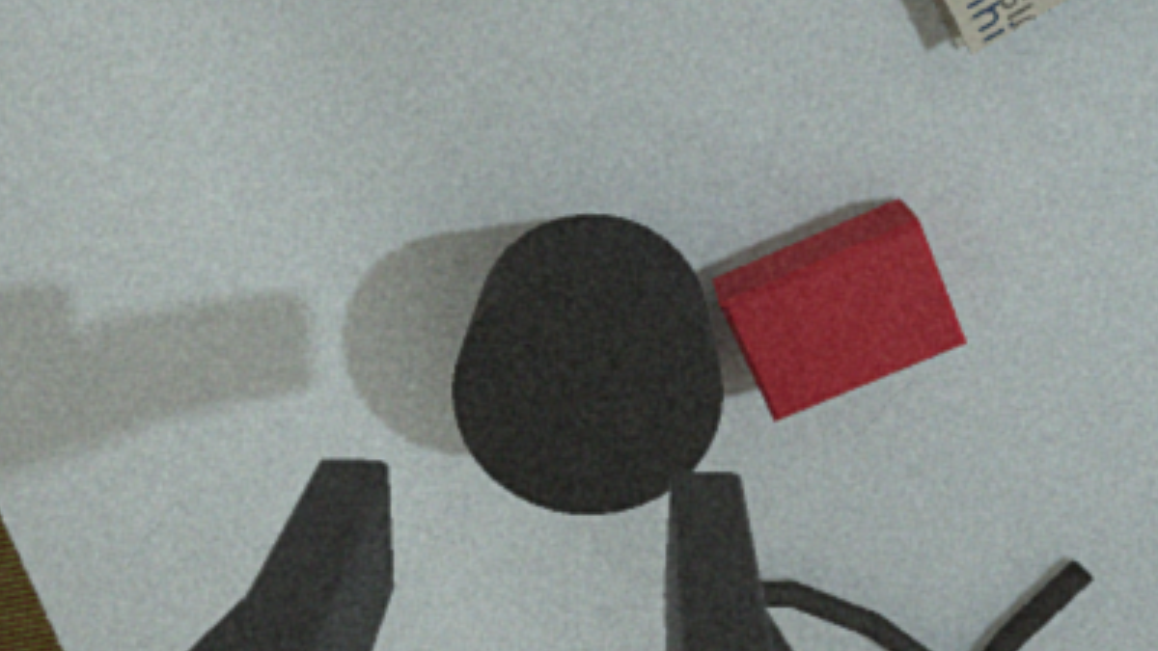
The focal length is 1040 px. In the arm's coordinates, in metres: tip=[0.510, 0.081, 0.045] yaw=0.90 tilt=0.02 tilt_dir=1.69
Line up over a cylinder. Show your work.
Cylinder: at (589, 368)
Spot straight below the gripper: (556, 337)
Offset right in the image ≈ 0.006 m
Offset up in the image ≈ -0.006 m
Image right, in the arm's axes = (cos(yaw), sin(yaw)) = (cos(0.90), sin(0.90)) = (0.622, 0.783)
Image up, in the arm's axes = (-sin(yaw), cos(yaw)) = (-0.783, 0.622)
Move = offset right * image right + offset up * image up = 0.006 * (0.622, 0.783) + (-0.006) * (-0.783, 0.622) = (0.008, 0.001) m
New position = tip + move = (0.510, 0.081) + (0.008, 0.001) = (0.518, 0.082) m
Distance to move = sqrt(0.008^2 + 0.001^2) = 0.008 m
Lined up to begin with (within 0.02 m)? 0.008 < 0.02, so yes
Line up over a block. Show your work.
Block: at (840, 311)
Spot straight below the gripper: (556, 337)
Offset right in the image ≈ 0.057 m
Offset up in the image ≈ -0.001 m
Image right, in the arm's axes = (cos(yaw), sin(yaw)) = (cos(0.90), sin(0.90)) = (0.622, 0.783)
Image up, in the arm's axes = (-sin(yaw), cos(yaw)) = (-0.783, 0.622)
Move = offset right * image right + offset up * image up = 0.057 * (0.622, 0.783) + (-0.001) * (-0.783, 0.622) = (0.036, 0.044) m
New position = tip + move = (0.510, 0.081) + (0.036, 0.044) = (0.546, 0.125) m
Distance to move = sqrt(0.036^2 + 0.044^2) = 0.057 m
Lined up to begin with (within 0.02 m)? 0.057 >= 0.02, so no
